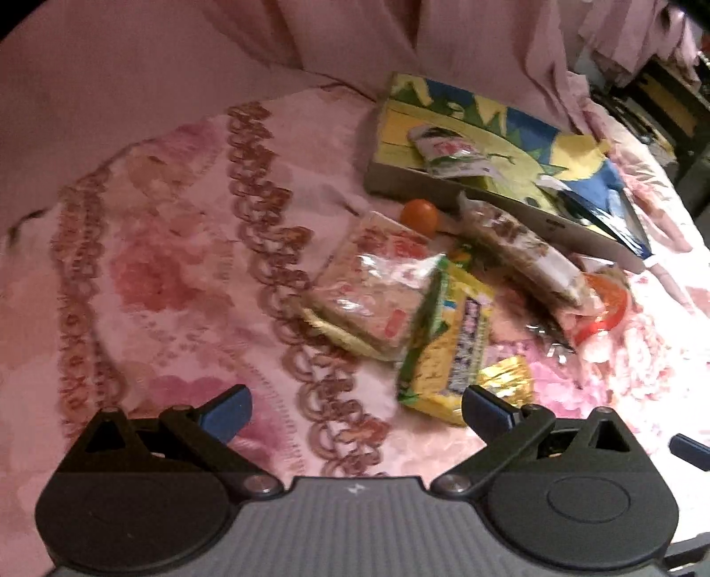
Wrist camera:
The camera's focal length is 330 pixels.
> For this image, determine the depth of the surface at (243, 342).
Depth: 198 mm.
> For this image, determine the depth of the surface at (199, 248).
Depth: 220 mm.
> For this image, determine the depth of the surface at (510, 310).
Depth: 250 mm.
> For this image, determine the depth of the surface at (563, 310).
Depth: 246 mm.
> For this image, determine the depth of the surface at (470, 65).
Depth: 442 mm.
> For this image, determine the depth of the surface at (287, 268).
Depth: 227 mm.
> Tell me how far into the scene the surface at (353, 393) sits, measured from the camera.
Looks like 201 mm.
